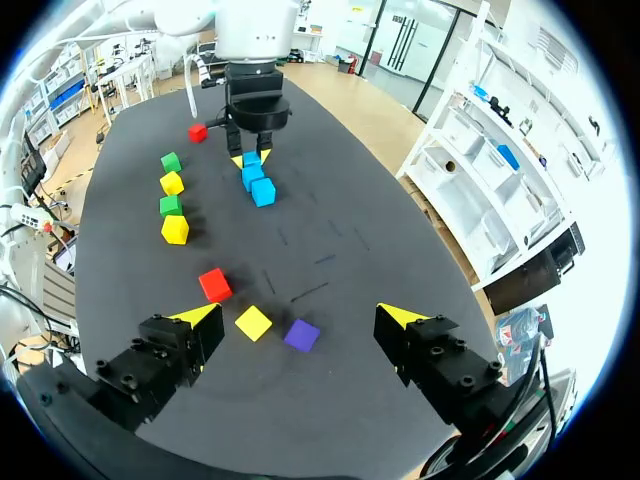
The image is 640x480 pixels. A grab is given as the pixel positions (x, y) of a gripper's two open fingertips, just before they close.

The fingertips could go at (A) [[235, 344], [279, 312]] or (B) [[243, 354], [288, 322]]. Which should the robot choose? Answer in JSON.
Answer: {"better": "A", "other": "blocked"}

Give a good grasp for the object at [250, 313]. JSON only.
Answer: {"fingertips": [[240, 310], [270, 340]]}

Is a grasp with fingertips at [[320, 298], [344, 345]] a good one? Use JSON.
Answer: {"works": false, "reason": "misses"}

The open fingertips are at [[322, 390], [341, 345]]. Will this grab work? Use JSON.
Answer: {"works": false, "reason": "misses"}

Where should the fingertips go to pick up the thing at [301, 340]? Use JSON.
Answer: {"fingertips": [[280, 325], [318, 347]]}

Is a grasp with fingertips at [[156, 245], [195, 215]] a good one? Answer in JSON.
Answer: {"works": true}

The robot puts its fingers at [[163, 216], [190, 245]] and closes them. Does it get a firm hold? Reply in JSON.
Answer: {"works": false, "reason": "blocked"}

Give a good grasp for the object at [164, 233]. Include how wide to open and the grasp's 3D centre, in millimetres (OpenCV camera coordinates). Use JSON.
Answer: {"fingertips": [[158, 245], [197, 220]], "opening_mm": 72, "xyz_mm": [-191, -1, 271]}

